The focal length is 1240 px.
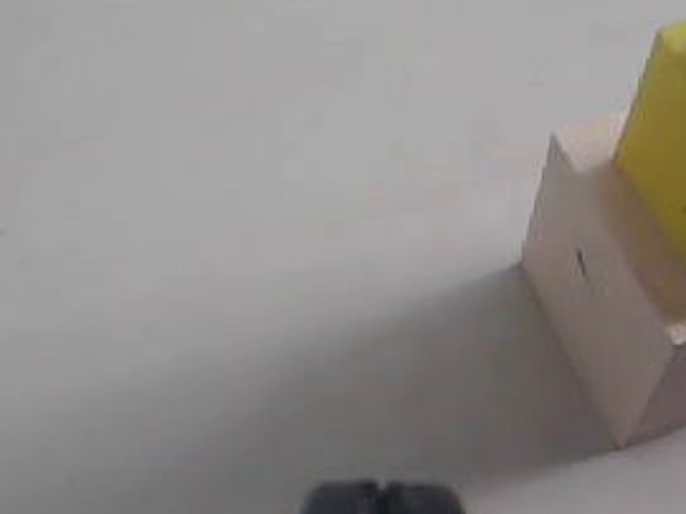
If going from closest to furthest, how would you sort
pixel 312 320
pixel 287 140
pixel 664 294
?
pixel 664 294 < pixel 312 320 < pixel 287 140

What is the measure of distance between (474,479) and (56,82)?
0.752 ft

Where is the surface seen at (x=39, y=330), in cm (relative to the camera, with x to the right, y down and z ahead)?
(-10.6, 2.6, 44.0)

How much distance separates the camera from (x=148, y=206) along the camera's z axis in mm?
469

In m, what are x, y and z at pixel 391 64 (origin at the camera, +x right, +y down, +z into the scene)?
(0.020, -0.079, 0.507)

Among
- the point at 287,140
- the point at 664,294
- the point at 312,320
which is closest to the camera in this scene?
the point at 664,294

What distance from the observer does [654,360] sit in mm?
370

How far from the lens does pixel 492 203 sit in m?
0.472

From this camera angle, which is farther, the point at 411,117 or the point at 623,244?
the point at 411,117

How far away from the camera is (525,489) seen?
0.412m

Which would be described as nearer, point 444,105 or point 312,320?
point 312,320

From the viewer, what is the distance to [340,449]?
0.418 meters

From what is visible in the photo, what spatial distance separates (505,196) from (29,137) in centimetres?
18.4

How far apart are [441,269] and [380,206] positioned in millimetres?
35

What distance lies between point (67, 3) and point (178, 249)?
5.15 inches

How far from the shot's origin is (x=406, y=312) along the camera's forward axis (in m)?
0.447

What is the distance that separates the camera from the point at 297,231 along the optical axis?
1.522 feet

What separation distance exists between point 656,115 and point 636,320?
0.209 ft

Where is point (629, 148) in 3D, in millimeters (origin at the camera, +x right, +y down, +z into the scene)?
(86, -33, 372)

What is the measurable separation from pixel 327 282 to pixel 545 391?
0.286 feet

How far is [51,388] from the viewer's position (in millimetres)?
428

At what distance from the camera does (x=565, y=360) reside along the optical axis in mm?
437
